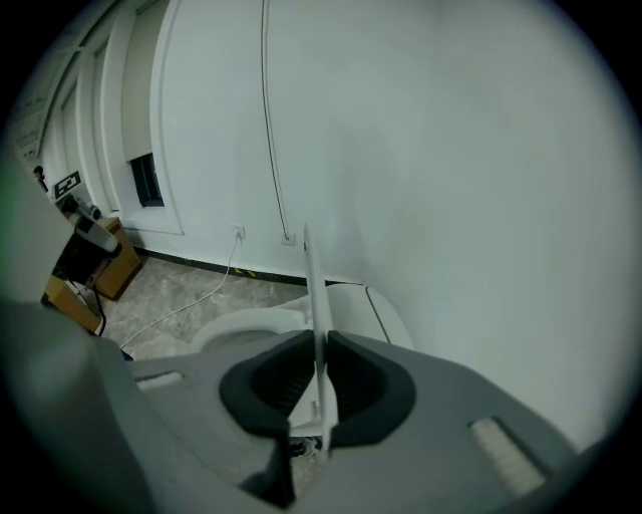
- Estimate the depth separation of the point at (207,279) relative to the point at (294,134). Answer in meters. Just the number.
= 0.463
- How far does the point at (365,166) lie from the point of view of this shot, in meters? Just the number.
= 0.690
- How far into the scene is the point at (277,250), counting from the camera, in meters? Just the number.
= 1.020
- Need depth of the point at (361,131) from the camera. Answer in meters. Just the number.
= 0.589
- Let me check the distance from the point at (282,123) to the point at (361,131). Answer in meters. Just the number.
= 0.377
